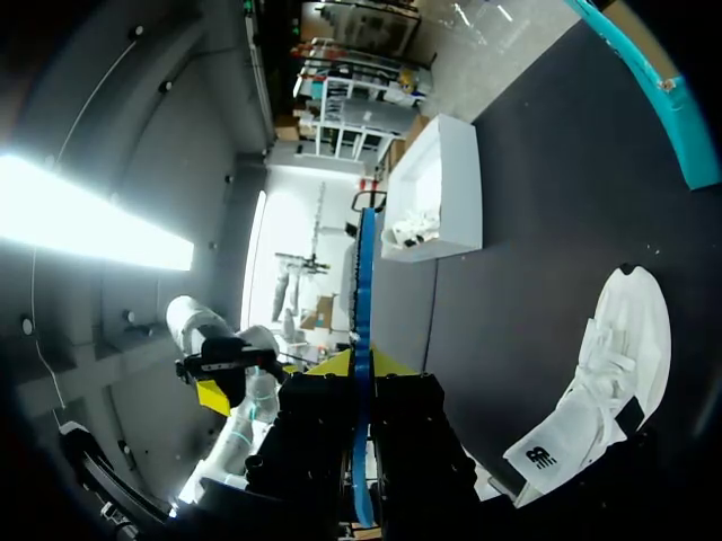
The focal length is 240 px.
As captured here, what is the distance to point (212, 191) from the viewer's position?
11.891ft

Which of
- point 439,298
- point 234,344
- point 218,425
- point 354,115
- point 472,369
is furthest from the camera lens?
point 218,425

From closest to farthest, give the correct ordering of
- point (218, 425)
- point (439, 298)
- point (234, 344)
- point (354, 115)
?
point (234, 344)
point (439, 298)
point (354, 115)
point (218, 425)

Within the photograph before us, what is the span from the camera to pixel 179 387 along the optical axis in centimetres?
272.8

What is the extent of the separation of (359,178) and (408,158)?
4.645 metres

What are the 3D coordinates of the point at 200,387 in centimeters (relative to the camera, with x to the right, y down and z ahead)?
(-15.2, 11.4, 16.4)

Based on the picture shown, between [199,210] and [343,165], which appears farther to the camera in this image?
[343,165]

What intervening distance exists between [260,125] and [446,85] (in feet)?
11.859

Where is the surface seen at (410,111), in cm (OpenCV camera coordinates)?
(69.6, -228.2, 293.8)

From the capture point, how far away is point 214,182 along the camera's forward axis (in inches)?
143.36

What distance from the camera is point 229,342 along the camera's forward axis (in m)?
0.272

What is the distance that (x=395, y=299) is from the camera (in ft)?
2.908

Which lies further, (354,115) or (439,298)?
(354,115)

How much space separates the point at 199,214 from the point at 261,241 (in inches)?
58.43

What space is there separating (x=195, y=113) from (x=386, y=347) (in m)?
3.976

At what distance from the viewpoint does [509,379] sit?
28.8 cm

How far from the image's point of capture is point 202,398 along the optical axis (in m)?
0.164

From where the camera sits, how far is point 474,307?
0.420m

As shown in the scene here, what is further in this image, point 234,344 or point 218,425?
point 218,425

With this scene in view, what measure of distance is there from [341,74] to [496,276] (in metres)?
3.433

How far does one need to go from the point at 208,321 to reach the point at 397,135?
416.9cm

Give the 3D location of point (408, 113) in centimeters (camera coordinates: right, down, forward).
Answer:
(67.5, -223.3, 293.7)

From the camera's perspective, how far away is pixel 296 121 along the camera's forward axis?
4113 mm
